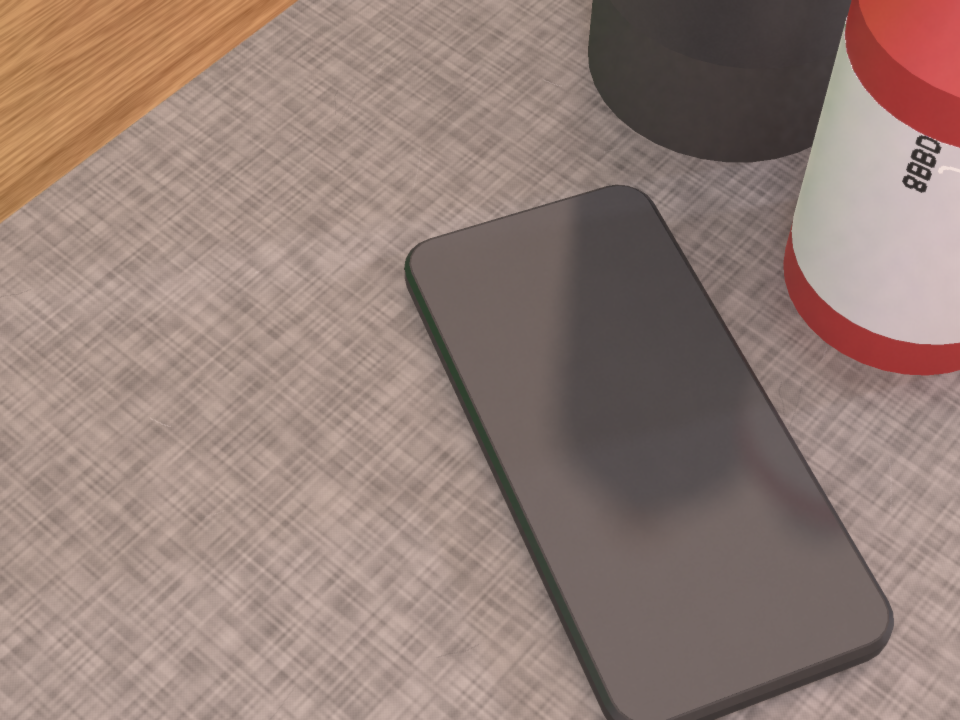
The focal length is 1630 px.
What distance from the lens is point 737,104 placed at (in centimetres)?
47.7

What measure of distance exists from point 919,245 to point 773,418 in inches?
2.37

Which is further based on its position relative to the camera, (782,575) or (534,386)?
(534,386)

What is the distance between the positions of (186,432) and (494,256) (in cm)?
10.0

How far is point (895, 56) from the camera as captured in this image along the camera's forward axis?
375mm

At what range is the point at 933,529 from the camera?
42.6cm

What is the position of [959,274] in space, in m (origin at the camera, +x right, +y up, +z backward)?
(0.122, 0.022, -0.417)

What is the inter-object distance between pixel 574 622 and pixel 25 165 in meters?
1.26

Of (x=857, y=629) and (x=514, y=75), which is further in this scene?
(x=514, y=75)

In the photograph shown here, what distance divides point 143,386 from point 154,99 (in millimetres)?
1206

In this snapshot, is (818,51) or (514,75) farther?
(514,75)

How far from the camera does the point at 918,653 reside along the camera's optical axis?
0.41 metres

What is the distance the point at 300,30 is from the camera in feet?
1.73

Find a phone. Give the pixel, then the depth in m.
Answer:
(643, 461), 0.427 m

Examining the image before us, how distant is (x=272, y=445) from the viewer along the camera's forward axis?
438mm

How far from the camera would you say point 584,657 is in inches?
15.63

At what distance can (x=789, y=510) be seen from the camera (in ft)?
1.38

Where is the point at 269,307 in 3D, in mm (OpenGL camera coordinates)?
(-60, 15, -465)
